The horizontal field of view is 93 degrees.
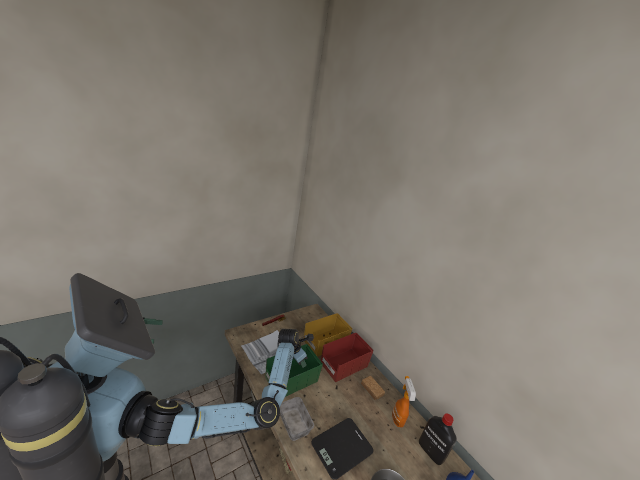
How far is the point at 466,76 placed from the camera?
1.095 metres

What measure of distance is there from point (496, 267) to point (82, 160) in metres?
1.786

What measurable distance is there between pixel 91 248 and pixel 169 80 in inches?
36.22

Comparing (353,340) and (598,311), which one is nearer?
(598,311)

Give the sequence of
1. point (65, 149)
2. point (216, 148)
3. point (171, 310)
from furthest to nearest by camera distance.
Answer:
point (171, 310), point (216, 148), point (65, 149)

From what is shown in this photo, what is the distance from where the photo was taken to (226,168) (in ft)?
5.703

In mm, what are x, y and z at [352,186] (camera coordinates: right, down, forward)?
(180, -296, 1670)

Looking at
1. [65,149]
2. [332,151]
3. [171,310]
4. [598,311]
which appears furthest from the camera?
[171,310]

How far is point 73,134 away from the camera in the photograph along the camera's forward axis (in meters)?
1.303

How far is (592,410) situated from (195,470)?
207.1cm

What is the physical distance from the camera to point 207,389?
236.6cm

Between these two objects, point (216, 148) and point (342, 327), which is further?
point (342, 327)

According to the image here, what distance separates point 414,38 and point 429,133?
15.71 inches

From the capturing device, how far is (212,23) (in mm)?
1402

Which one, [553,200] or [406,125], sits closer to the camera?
[553,200]

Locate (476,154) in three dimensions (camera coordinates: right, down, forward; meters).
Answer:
(0.570, -0.311, 1.100)

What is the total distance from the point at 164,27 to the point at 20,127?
712 millimetres

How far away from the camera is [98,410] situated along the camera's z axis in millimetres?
818

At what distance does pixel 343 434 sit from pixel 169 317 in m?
1.308

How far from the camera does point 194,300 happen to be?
2.006 meters

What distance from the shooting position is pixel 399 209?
4.660 feet

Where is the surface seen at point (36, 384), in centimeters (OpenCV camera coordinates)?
(-59.4, 30.3, 63.2)

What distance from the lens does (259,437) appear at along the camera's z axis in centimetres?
186.9
